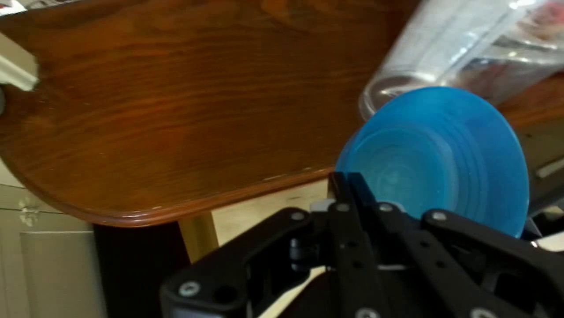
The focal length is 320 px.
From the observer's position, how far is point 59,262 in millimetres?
738

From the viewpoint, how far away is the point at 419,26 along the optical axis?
23.8 centimetres

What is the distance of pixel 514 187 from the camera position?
0.186m

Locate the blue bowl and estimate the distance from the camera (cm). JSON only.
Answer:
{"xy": [444, 164], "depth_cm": 21.1}

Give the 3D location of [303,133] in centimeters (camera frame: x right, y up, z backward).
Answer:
(2.1, 2.8, -34.2)

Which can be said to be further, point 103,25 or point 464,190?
point 103,25

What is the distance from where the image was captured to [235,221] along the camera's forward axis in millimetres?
473

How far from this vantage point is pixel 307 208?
0.481 meters

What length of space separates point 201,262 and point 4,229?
0.735m

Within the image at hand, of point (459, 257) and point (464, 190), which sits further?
point (464, 190)

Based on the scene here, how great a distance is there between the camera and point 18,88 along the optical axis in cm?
34.3

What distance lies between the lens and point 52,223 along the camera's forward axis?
751 mm

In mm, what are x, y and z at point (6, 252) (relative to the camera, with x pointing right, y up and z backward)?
(-521, -174, -608)

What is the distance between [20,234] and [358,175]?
0.764 metres

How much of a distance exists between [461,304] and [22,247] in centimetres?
82.1

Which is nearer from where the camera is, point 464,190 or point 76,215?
point 464,190

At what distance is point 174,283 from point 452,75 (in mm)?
281

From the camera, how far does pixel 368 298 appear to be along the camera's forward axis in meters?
0.073
